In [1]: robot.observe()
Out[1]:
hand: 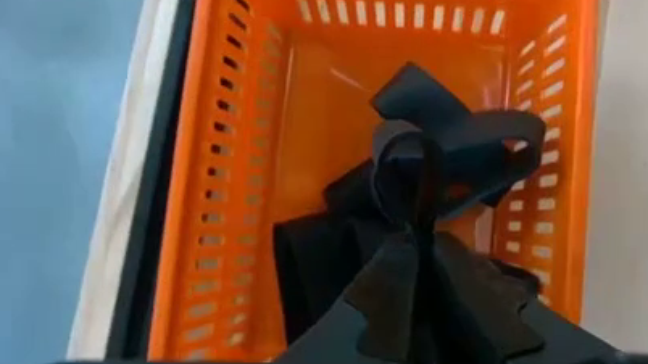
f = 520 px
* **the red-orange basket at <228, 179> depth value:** 17 cm
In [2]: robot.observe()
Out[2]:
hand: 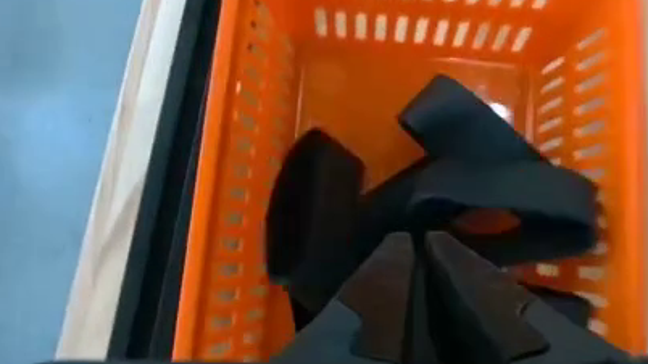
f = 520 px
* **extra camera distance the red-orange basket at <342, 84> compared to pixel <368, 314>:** 12 cm
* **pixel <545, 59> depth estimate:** 17 cm
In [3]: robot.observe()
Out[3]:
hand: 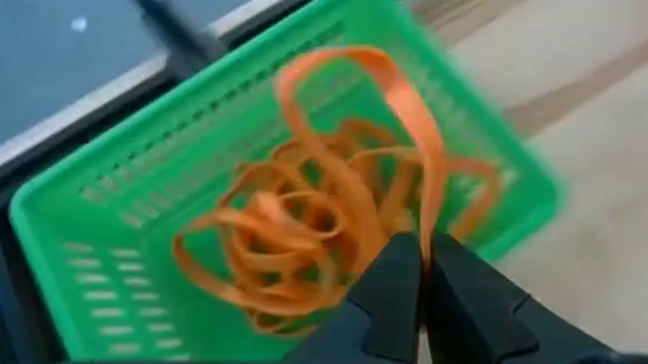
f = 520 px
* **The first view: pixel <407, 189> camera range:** 15 cm
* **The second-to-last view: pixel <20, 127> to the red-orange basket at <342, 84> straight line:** 73 cm
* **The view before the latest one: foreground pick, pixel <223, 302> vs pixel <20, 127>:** pixel <223, 302>
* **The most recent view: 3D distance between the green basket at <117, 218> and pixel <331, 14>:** 12 cm
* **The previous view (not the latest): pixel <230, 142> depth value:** 14 cm
